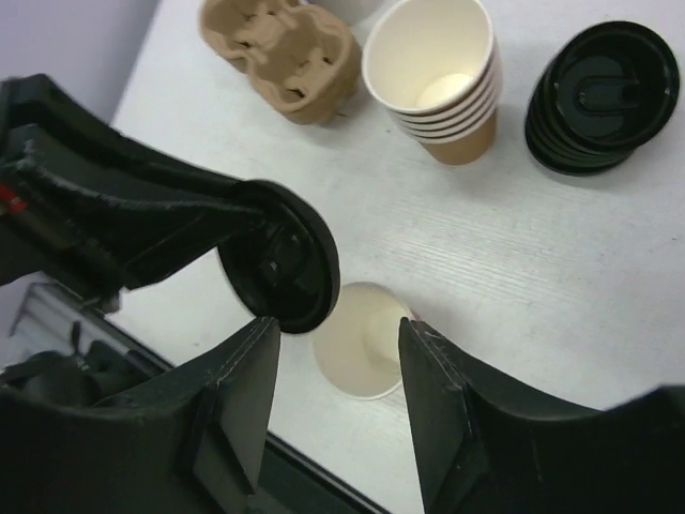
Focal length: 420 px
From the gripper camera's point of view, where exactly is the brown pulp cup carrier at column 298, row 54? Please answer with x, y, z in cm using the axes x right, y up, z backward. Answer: (-4.6, 21.9, -45.5)
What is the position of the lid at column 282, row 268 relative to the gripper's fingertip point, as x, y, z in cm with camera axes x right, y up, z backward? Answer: (-2.9, 1.2, -8.4)
